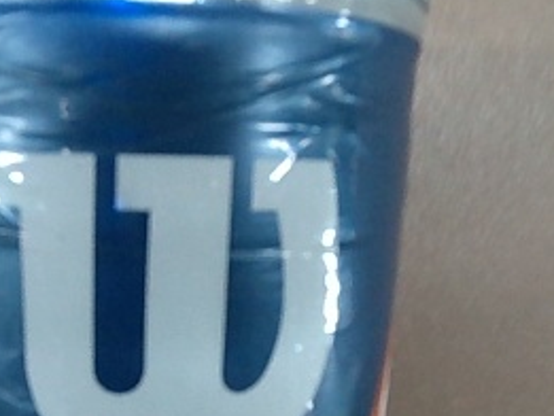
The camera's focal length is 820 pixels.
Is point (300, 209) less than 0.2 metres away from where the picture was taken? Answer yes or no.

yes

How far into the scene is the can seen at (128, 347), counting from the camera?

0.083 metres

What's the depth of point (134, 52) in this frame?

0.081 metres

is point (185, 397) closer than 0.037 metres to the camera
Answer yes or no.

no

